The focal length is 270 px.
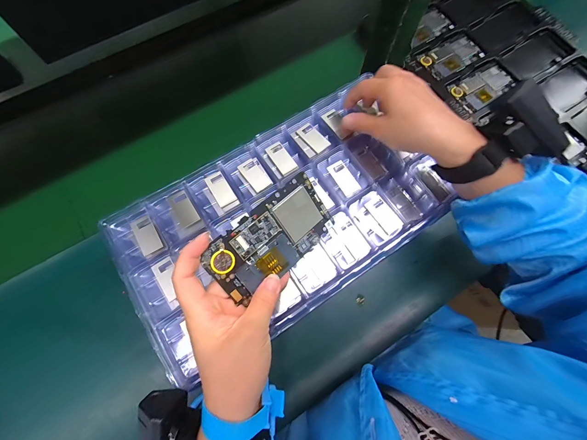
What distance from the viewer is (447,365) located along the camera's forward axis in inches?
9.03

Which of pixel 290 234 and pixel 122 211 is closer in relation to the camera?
pixel 290 234

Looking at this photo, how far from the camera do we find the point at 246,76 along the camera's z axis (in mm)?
609

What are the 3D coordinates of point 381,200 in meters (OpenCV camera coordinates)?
(0.102, -0.023, 0.311)

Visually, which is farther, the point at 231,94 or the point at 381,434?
the point at 231,94

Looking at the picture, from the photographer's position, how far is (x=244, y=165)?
1.067ft

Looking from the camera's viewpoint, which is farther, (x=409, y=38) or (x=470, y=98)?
(x=470, y=98)

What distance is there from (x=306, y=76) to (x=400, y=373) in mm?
531

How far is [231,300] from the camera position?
235mm

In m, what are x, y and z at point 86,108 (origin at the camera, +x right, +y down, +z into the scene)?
(-0.455, -0.246, 0.585)

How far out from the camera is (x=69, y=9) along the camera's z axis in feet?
1.430

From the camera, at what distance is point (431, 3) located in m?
0.535

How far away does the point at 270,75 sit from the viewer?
1.906 feet

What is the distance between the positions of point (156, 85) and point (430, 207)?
0.631 meters

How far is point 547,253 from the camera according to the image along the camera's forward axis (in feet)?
0.827

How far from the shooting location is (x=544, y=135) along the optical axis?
0.744ft

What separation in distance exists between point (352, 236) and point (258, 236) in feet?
0.378

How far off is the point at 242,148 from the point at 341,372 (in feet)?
1.048

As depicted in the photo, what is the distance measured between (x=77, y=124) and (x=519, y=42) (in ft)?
3.039

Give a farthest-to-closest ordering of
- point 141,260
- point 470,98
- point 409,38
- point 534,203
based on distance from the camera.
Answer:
point 470,98
point 409,38
point 141,260
point 534,203

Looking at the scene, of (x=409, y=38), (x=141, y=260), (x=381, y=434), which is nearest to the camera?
(x=381, y=434)

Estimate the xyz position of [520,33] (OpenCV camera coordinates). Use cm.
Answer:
(44.6, -36.8, 52.4)

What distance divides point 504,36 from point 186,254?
0.676 metres
